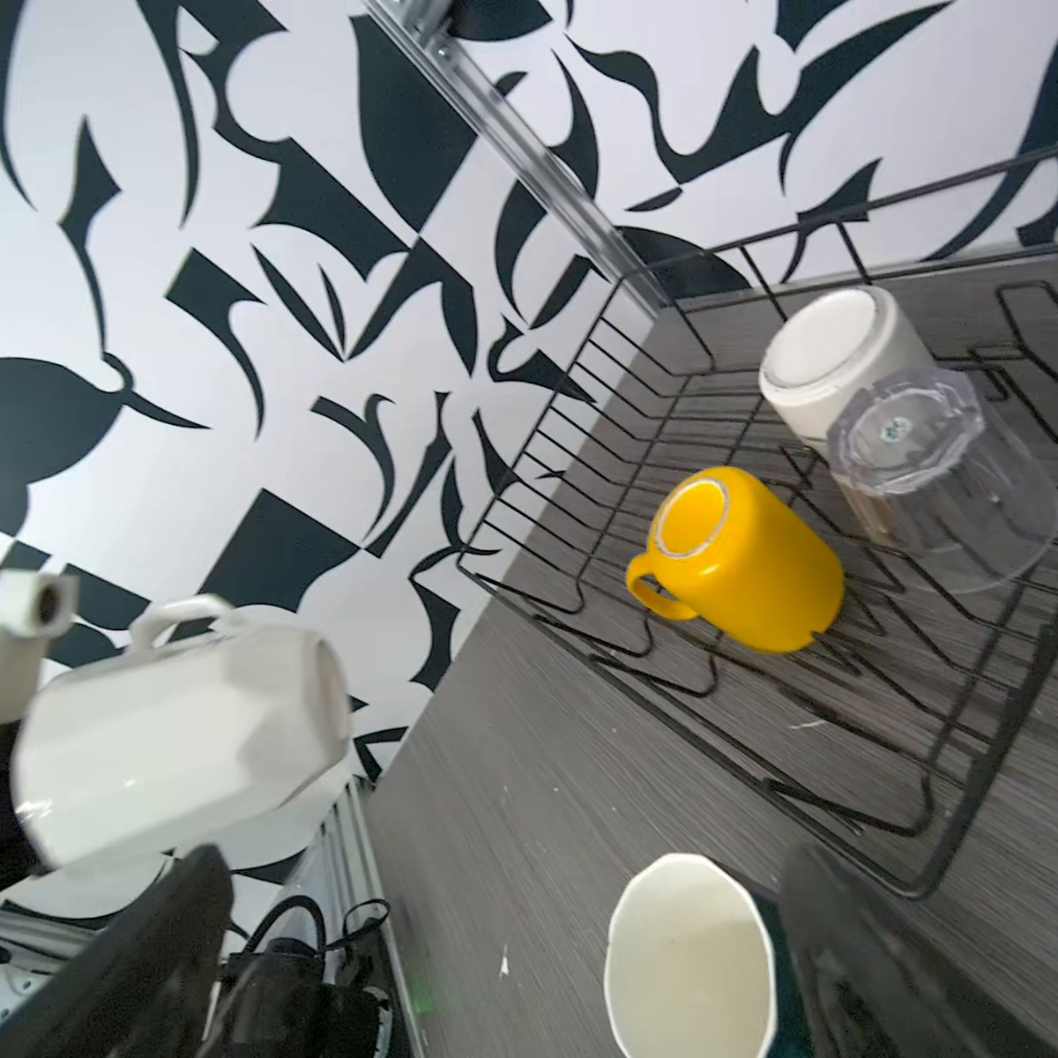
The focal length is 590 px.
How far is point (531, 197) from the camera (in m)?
0.709
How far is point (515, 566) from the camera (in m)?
0.716
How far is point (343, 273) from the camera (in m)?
0.643
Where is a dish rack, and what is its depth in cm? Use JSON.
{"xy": [866, 729], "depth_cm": 33.9}
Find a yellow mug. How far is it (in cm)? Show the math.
Position in the image: (736, 556)
Edge pixels: (653, 517), (836, 614)
Size in pixels = √((836 - 653)² + (614 - 517)²) = 207 px
Physical size ≈ 12.5 cm
Distance = focal length · physical size / size in pixels = 590 · 12.5 / 207 = 35.6 cm
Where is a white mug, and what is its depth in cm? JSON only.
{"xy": [848, 339], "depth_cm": 33.8}
